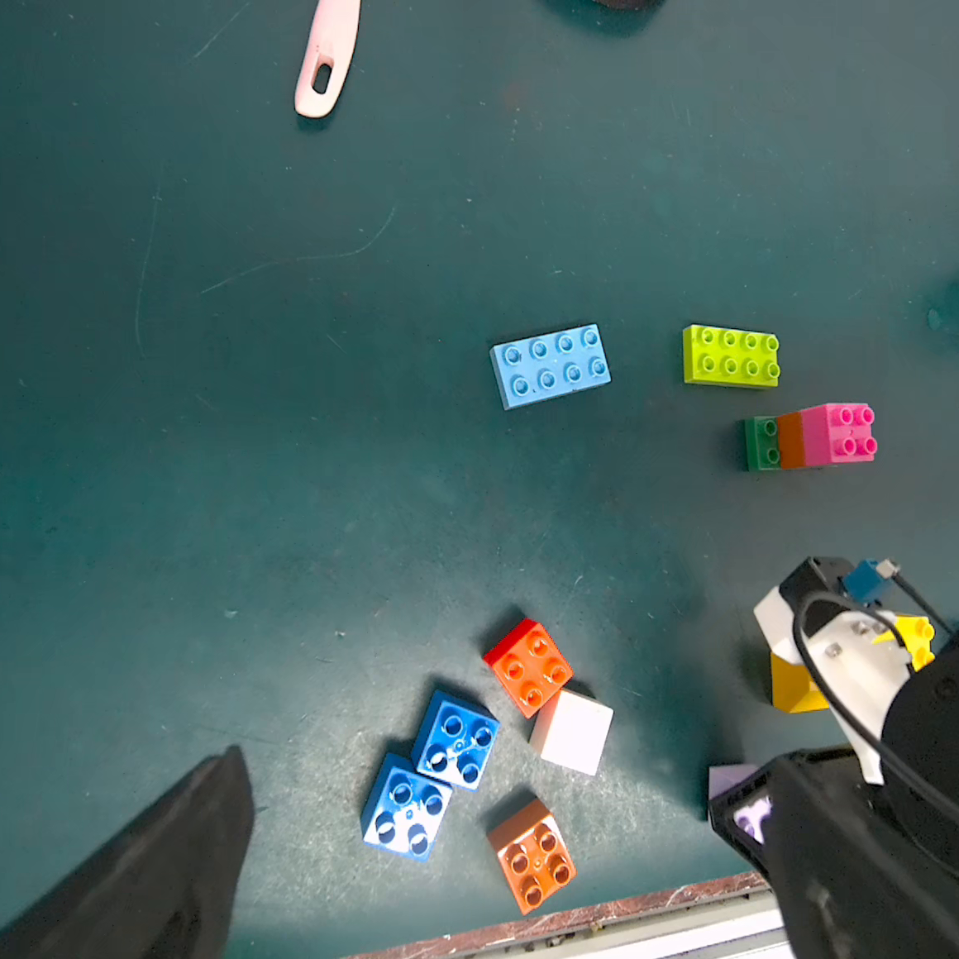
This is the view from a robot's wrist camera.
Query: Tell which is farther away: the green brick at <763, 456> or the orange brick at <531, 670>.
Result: the green brick
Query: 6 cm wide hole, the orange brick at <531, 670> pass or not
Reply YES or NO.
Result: YES
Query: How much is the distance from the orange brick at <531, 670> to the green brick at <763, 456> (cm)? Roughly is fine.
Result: 18 cm
